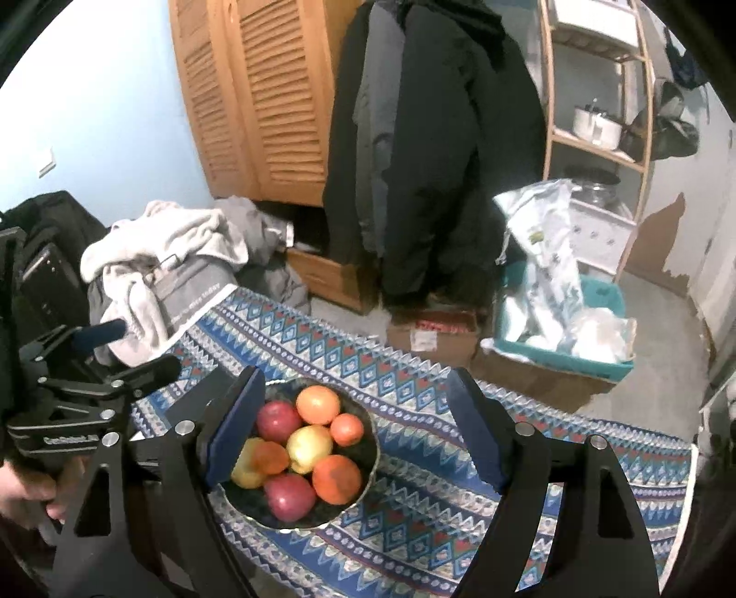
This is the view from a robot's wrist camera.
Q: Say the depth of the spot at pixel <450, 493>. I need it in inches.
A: Roughly 11.5 in.
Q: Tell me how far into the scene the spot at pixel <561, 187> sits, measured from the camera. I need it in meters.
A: 0.451 m from the camera.
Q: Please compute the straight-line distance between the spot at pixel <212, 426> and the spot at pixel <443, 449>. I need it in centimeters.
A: Just about 35.2 cm.
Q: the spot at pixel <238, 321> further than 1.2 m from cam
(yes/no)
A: No.
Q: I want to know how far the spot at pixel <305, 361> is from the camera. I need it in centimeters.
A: It's roughly 50.1 cm from the lens.
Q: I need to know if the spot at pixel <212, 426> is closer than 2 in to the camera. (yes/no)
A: No.
